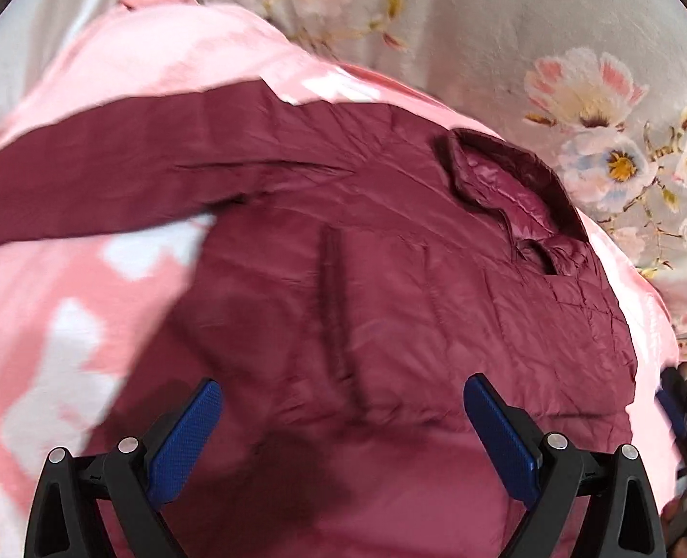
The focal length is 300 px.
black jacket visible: false
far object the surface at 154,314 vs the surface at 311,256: surface at 311,256
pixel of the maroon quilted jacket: 368,272
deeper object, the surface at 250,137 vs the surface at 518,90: surface at 518,90
